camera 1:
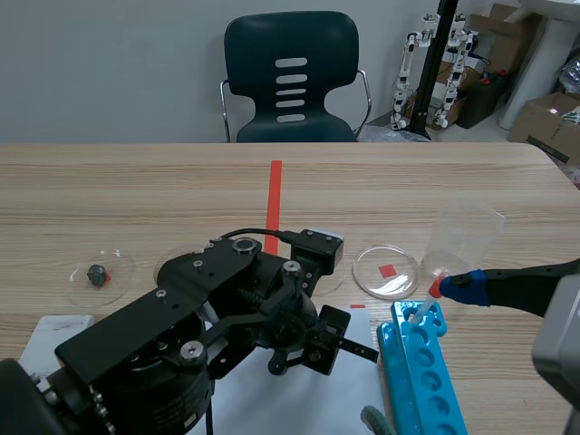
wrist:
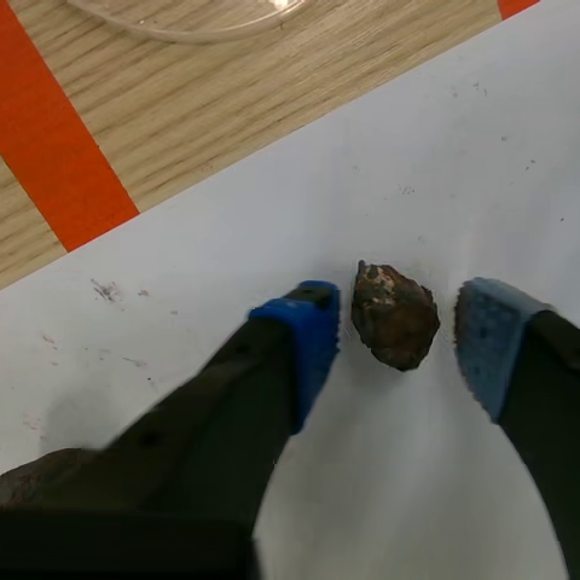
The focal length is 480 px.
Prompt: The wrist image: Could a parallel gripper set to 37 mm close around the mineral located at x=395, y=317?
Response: Yes.

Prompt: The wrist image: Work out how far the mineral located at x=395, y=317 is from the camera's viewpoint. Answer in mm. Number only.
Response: 121

